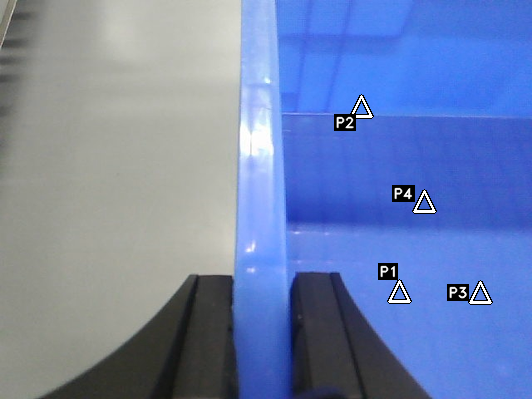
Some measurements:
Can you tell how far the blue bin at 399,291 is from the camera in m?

0.270 metres

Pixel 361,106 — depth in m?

0.315 metres

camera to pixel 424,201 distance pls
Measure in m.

0.306 metres

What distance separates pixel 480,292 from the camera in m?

0.274 metres

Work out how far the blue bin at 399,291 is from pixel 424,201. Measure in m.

0.074 metres

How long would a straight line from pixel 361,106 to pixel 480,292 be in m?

0.154 metres

